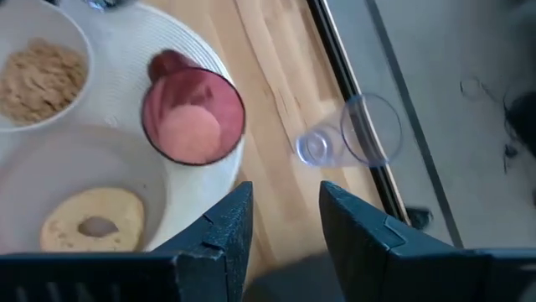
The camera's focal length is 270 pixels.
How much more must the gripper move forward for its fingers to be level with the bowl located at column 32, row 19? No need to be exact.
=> 259 mm
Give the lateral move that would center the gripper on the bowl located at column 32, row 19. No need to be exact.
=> Left: 293 mm
